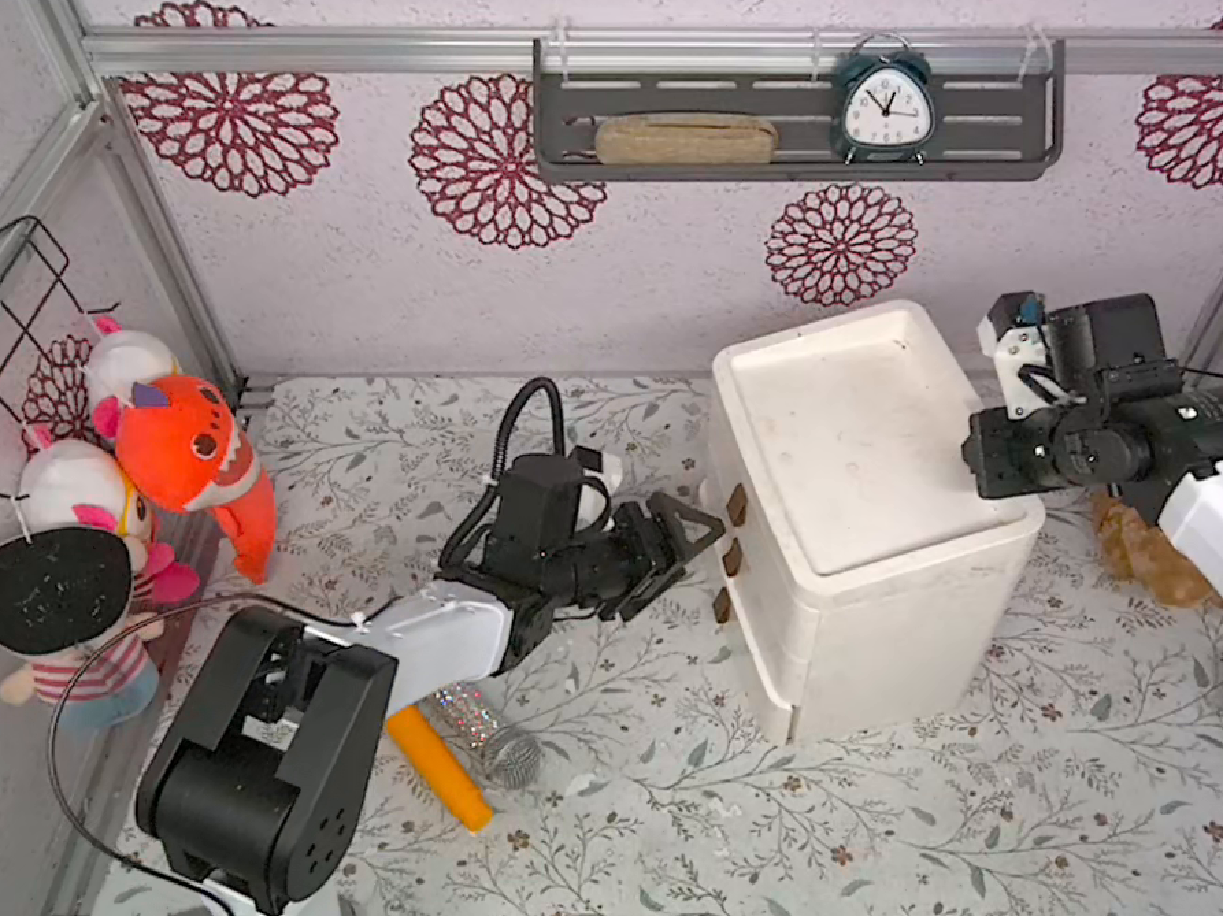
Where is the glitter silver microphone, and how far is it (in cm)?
(499, 760), 88.6 cm
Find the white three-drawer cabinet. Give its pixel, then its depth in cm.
(878, 577), 76.0 cm
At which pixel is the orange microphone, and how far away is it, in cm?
(421, 740), 92.0 cm
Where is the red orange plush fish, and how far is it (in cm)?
(182, 448), 90.4 cm
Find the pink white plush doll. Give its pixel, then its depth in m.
(82, 485), 0.874 m
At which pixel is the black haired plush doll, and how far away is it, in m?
(59, 597), 0.778 m
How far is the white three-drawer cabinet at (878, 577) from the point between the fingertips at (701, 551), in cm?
21.3
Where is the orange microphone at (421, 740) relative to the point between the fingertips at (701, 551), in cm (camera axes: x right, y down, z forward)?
-25.4, 17.0, -1.2
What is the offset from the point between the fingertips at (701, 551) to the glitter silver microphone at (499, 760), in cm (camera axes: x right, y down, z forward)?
-17.8, 17.9, -4.6
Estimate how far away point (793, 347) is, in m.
0.918
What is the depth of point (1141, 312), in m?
0.626
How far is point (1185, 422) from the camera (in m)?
0.568
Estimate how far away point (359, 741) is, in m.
0.514
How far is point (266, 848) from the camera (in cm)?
48.8
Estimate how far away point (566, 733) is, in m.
0.947
